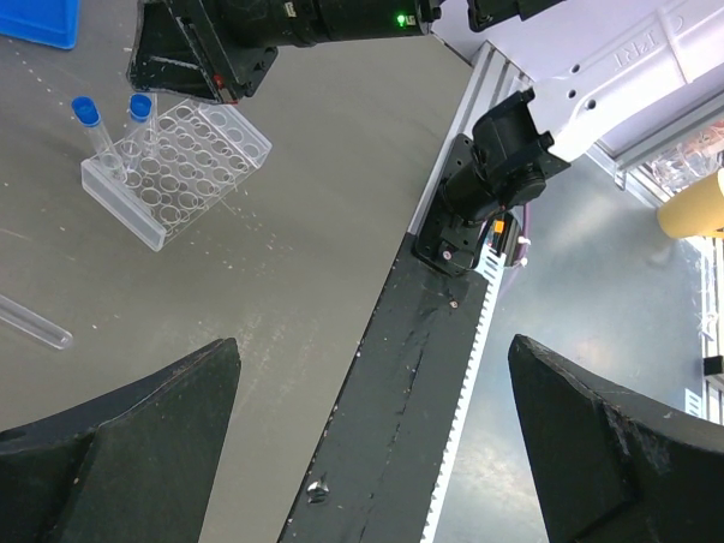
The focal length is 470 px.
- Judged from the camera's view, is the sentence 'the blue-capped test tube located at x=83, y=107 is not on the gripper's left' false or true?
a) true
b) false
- b)
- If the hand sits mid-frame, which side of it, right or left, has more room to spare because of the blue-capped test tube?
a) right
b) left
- a)
